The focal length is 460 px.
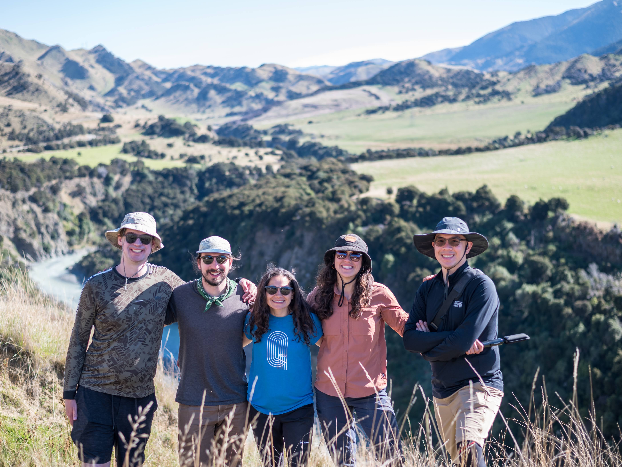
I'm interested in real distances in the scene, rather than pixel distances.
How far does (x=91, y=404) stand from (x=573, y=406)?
3073mm

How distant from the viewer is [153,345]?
127 inches

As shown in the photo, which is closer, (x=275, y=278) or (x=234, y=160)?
(x=275, y=278)

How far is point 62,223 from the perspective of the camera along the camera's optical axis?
52467 mm

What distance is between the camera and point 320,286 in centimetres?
379

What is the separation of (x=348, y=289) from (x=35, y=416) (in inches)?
107

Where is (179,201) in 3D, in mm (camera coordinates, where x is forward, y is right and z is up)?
(63141, -17838, 4333)

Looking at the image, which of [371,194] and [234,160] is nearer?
[371,194]

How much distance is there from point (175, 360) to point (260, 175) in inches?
2331

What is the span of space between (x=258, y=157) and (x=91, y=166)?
24.7 m

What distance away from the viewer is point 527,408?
19.1m

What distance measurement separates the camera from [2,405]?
377 centimetres

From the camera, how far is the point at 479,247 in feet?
13.0

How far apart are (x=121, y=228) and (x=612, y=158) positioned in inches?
1498

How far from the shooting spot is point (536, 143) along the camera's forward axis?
45.8 m

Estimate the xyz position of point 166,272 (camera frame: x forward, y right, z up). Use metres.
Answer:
(3.55, -1.10, -0.30)

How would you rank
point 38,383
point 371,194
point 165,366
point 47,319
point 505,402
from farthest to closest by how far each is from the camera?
point 371,194 → point 505,402 → point 165,366 → point 47,319 → point 38,383

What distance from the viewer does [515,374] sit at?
58.3 feet

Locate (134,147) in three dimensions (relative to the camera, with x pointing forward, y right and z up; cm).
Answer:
(7450, -2824, 1377)

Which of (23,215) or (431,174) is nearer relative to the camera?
(431,174)

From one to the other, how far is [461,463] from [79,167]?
64619 mm

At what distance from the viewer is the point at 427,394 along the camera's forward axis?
1895 centimetres

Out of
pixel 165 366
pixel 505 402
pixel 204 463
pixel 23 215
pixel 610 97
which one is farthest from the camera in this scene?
pixel 610 97
